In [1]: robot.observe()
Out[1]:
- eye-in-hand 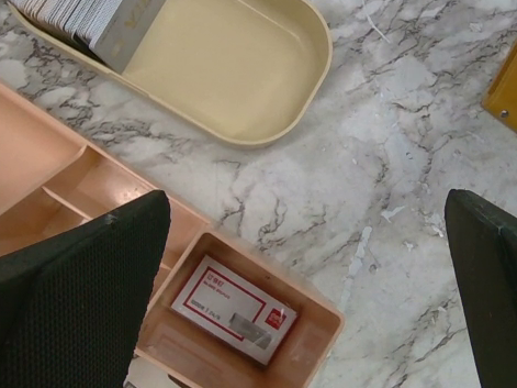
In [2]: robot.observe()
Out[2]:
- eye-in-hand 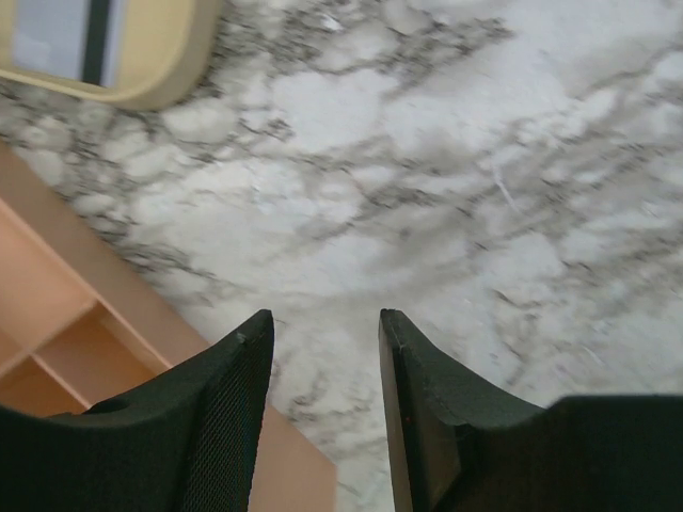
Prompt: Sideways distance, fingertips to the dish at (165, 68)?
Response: 73 millimeters to the left.

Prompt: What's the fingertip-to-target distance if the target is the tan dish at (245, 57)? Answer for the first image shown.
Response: 198 millimeters.

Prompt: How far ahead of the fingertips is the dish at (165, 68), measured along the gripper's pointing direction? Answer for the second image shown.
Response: 115 millimeters.

